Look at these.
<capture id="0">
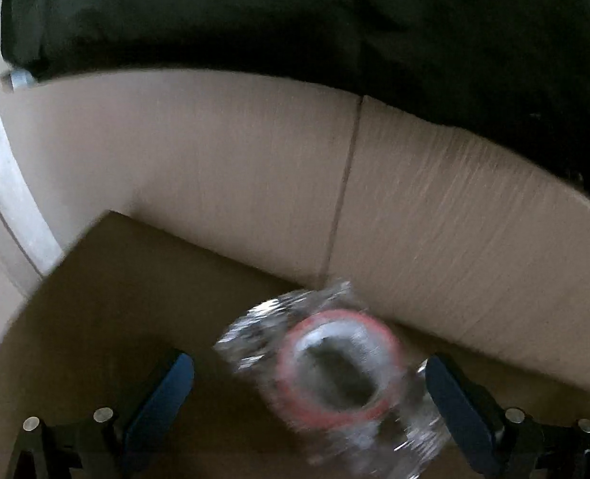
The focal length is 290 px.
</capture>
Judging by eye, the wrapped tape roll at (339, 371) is 0.10m from the camera.
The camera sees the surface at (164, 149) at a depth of 0.14m.
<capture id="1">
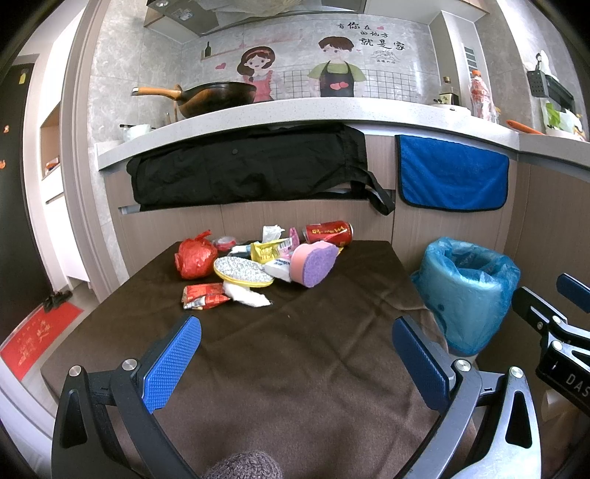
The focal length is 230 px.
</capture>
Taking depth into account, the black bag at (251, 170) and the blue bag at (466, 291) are 0.52m apart.
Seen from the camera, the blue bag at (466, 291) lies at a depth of 0.32m.
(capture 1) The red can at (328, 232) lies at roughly 0.48m from the camera.
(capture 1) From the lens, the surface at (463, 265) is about 0.46m away.
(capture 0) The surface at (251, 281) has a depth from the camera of 0.14m.
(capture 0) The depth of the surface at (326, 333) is 0.11m.
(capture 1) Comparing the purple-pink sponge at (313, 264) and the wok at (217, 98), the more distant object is the wok.
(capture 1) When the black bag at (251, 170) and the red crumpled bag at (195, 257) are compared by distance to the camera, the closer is the red crumpled bag.
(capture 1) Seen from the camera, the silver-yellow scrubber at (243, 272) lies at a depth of 0.35m.
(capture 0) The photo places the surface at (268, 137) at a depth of 0.11m.
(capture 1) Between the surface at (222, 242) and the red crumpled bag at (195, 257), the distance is 0.16m.
